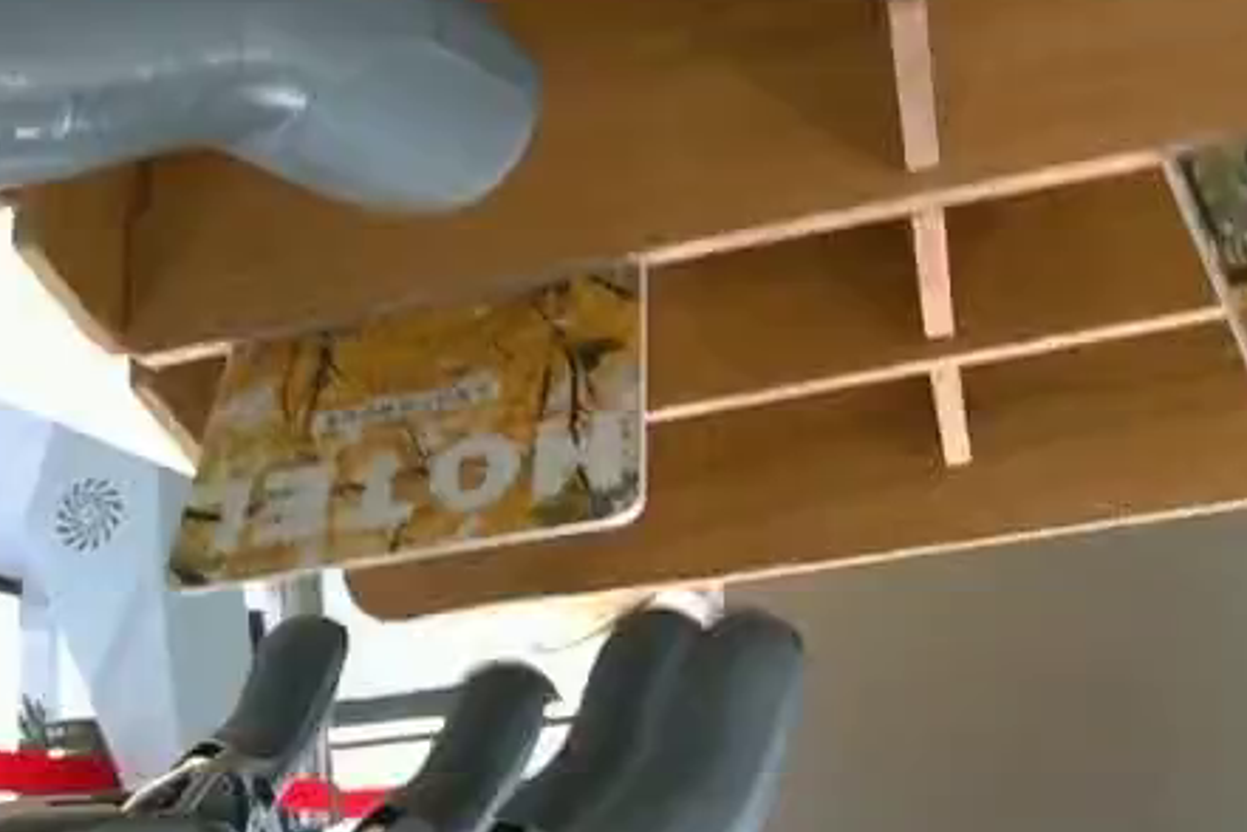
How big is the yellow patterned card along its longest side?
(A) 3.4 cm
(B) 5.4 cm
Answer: B
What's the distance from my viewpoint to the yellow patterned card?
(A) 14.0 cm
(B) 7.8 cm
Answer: A
